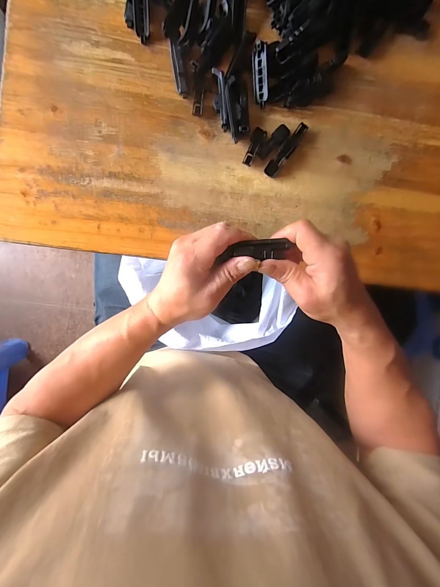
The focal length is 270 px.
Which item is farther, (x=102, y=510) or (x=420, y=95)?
(x=420, y=95)

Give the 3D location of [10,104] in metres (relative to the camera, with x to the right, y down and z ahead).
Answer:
(-0.262, -0.236, 0.342)

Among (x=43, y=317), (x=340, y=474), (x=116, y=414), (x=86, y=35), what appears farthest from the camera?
(x=43, y=317)

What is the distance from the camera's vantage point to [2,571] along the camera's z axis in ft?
0.51

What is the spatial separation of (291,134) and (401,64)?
0.664ft

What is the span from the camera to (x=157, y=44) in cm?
35.7

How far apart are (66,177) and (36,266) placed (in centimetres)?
91.2

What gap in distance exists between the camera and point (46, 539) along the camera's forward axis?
0.552 feet

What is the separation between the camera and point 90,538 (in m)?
0.17

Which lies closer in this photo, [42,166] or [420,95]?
[42,166]

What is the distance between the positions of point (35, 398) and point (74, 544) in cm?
16.9

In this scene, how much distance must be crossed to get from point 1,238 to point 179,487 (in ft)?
1.18

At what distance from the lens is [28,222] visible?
348 millimetres

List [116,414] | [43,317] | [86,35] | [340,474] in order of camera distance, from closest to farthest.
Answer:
[340,474] → [116,414] → [86,35] → [43,317]

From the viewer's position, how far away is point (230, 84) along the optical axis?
1.136 ft

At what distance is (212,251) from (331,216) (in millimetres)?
240

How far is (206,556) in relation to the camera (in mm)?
166

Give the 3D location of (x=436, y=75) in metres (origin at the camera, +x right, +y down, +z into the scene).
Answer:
(0.317, -0.319, 0.401)

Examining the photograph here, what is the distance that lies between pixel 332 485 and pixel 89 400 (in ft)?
0.83

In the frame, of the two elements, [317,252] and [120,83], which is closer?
[317,252]

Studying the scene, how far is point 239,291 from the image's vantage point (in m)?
0.70

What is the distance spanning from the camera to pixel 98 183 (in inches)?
13.94

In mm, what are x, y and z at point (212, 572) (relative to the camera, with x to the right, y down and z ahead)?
(-4, 162, 159)
